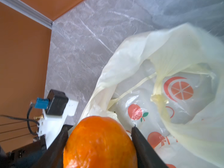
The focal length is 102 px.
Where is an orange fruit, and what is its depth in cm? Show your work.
Location: (99, 143)
Edges: (66, 141), (132, 141)
Apparent span = 132 - 66 = 66 px
Physical span: about 4.8 cm
Depth = focal length * physical span / apparent span = 102 * 4.8 / 66 = 7.4 cm
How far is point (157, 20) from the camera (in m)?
0.31
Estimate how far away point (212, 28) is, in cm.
24.0
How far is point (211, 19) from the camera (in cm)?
24.4
